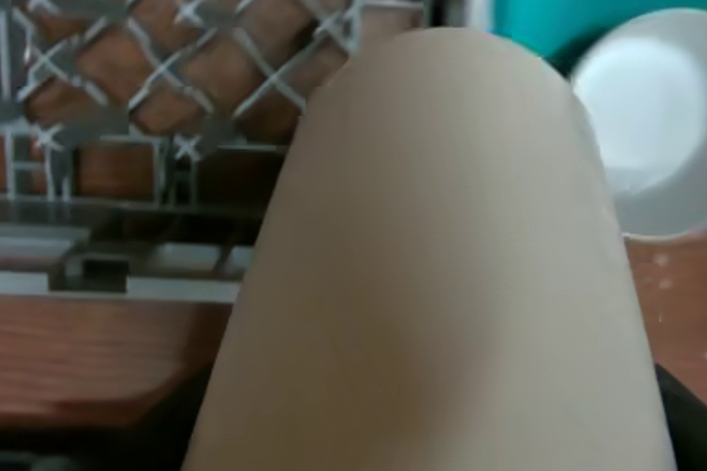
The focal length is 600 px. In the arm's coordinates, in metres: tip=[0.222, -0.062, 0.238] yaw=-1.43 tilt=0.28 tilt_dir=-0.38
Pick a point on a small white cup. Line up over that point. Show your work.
Small white cup: at (433, 275)
Spot straight below the gripper: (362, 150)
Error right in the picture: about 0.000 m
Error up in the picture: about 0.027 m (measured in the arm's xy plane; from this camera angle, the point appears below the landing spot)
Picture right, in the arm's axes = (cos(yaw), sin(yaw)) = (cos(-1.43), sin(-1.43)) = (0.140, -0.990)
Picture up, in the arm's axes = (-sin(yaw), cos(yaw)) = (0.990, 0.140)
Move = error right * picture right + error up * picture up = 0.000 * (0.140, -0.990) + 0.027 * (0.990, 0.140) = (0.027, 0.004) m
New position = tip + move = (0.222, -0.062) + (0.027, 0.004) = (0.249, -0.058) m
Distance to move = sqrt(0.027^2 + 0.004^2) = 0.027 m
Lined up before moving (within 0.02 m)? 0.027 >= 0.02, so no
